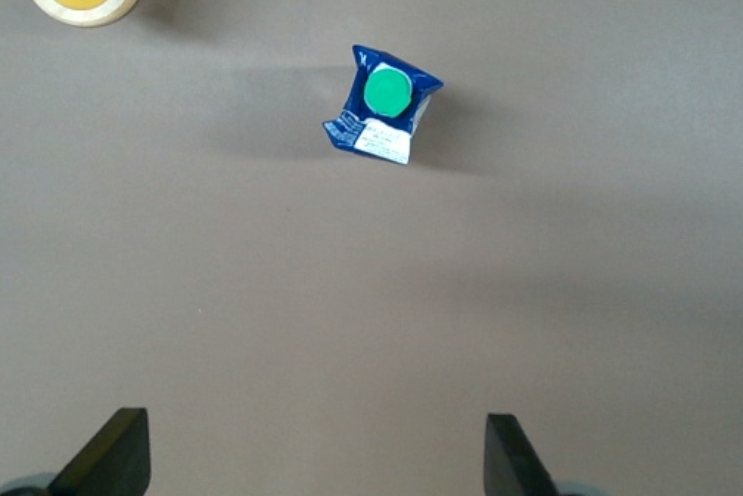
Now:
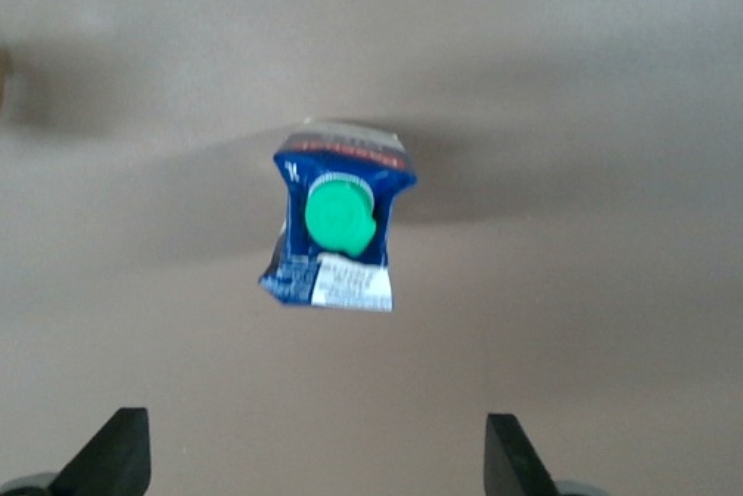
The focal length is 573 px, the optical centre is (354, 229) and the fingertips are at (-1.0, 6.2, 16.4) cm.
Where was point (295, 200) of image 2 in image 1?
[359, 78]
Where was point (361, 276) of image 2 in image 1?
[392, 137]
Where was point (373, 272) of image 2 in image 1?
[400, 134]
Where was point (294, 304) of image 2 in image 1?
[341, 148]
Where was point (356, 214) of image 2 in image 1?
[399, 91]
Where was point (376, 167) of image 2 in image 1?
[418, 71]
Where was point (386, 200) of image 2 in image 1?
[420, 91]
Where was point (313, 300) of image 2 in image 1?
[355, 146]
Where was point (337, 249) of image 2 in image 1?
[380, 114]
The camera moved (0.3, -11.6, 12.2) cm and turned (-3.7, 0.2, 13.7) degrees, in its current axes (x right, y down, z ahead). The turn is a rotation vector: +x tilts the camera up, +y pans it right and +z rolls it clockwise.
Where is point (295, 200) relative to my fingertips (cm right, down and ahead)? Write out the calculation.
Match in image 1: (359, 78)
Lens distortion: small
With the camera's turn undone = (359, 78) rotated by (3.7, -0.2, -13.7) degrees = (316, 41)
Disparity in y = 41 - 200 = -159 px
Pixels from centre = 41 - 229 = -188 px
Depth = (focal length · move down - pixels from centre · move ahead) / disparity = (573 · (-11.6) - (-188) · 12.2) / (-159) = (-6646.8 - (-2293.6)) / (-159) = -4353.2 / (-159) = 27.4 cm
Right of the camera = (x - centre x) · depth / focal length = (295 - 354) · 27.4 / 573 = -2.8 cm
Down from the camera = (y - centre y) · depth / focal length = (200 - 229) · 27.4 / 573 = -1.4 cm
Offset = (right, down, depth) - fingertips = (-2.8, -1.4, 27.4) - (-1.0, 6.2, 16.4) = (-1.8, -7.6, 11.0) cm
If I closed now, would that point be between the fingertips? no
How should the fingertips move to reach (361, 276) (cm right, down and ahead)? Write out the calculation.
Match in image 1: (392, 137)
Lens distortion: small
With the camera's turn undone = (392, 137) rotated by (3.7, -0.2, -13.7) degrees = (363, 93)
Disparity in y = 93 - 276 = -183 px
Pixels from centre = 93 - 229 = -136 px
Depth = (focal length · move down - pixels from centre · move ahead) / disparity = (573 · (-11.6) - (-136) · 12.2) / (-183) = (-6646.8 - (-1659.2)) / (-183) = -4987.6 / (-183) = 27.3 cm
Right of the camera = (x - centre x) · depth / focal length = (361 - 354) · 27.3 / 573 = 0.3 cm
Down from the camera = (y - centre y) · depth / focal length = (276 - 229) · 27.3 / 573 = 2.2 cm
Offset = (right, down, depth) - fingertips = (0.3, 2.2, 27.3) - (-1.0, 6.2, 16.4) = (1.3, -4.0, 10.9) cm
If I closed now, would that point be between the fingertips? no
